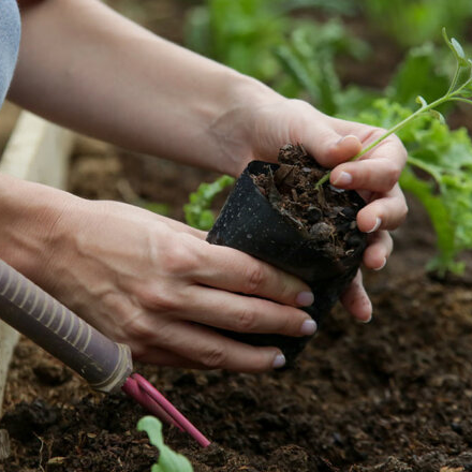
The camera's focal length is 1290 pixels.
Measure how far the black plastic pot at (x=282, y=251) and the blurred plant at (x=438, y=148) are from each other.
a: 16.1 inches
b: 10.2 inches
b

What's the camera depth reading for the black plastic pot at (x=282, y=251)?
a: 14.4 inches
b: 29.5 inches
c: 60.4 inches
b

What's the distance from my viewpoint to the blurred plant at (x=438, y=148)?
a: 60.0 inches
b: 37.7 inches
b

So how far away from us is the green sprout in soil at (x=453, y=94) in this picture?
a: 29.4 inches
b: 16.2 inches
a

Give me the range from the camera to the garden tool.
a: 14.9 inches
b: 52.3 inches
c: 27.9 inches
c

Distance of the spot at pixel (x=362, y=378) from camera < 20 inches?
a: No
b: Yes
a

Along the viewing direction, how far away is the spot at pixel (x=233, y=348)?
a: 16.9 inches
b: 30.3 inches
b

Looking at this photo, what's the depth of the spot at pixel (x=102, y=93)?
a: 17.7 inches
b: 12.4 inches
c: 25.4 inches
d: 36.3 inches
d

